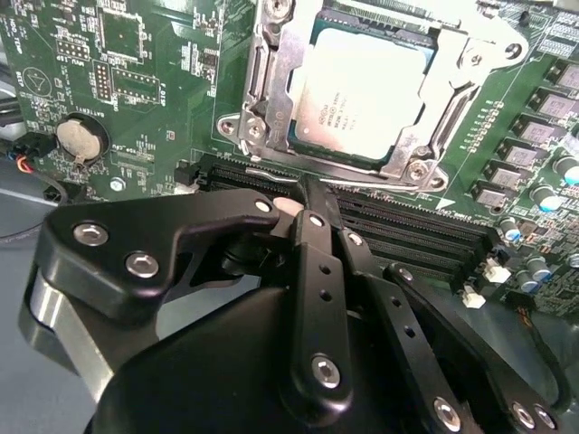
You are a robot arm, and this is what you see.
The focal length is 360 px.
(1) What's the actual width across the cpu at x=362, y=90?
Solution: 44 mm
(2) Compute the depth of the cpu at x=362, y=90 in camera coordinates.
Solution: 131 mm
